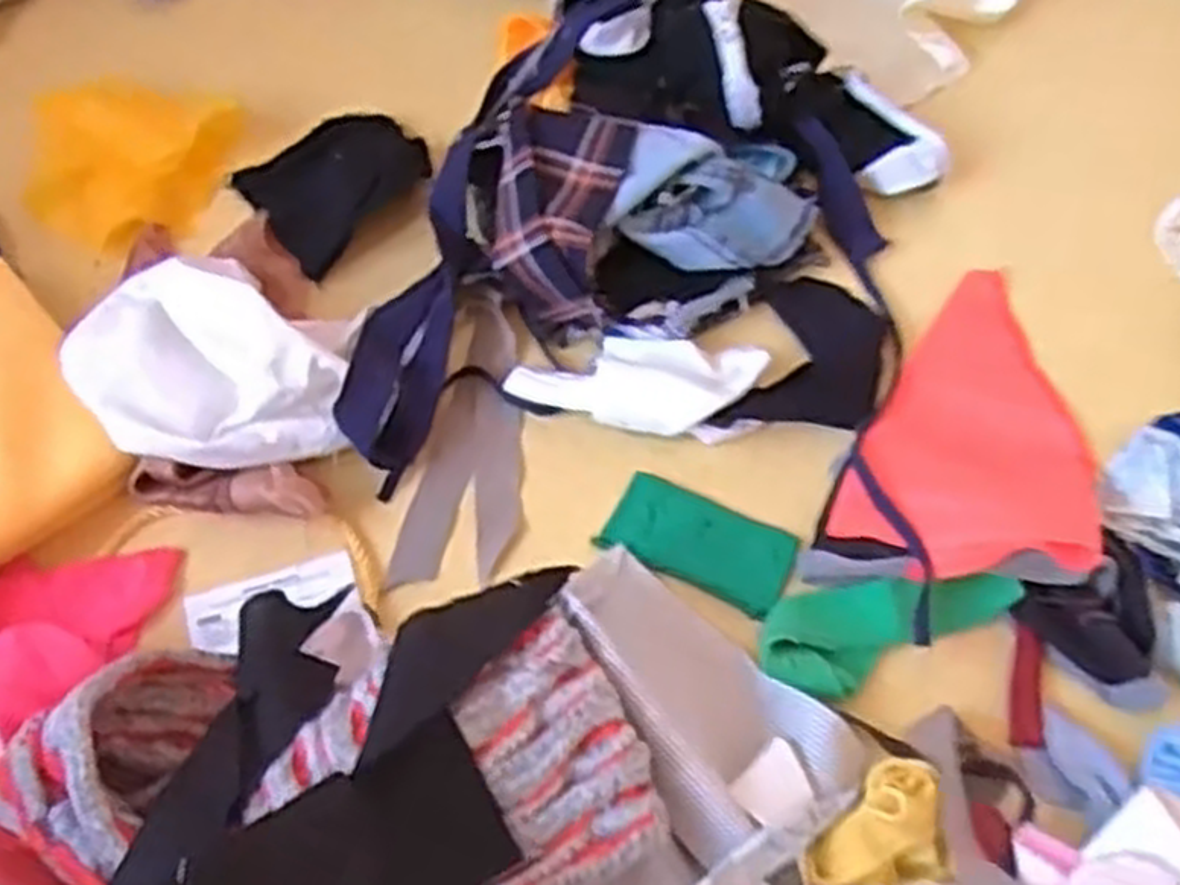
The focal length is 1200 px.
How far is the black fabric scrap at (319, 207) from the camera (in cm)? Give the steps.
Edges: (272, 232), (400, 124)
Real size ≈ 11.6 cm
Size in pixels = √((400 - 272)² + (232 - 124)²) = 167 px
Depth = focal length · real size / size in pixels = 1200 · 11.6 / 167 = 83.4 cm
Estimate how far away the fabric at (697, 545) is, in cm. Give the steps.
Edges: (615, 506), (786, 585)
Real size ≈ 10.5 cm
Size in pixels = √((786 - 615)² + (585 - 506)²) = 188 px
Depth = focal length · real size / size in pixels = 1200 · 10.5 / 188 = 67.0 cm
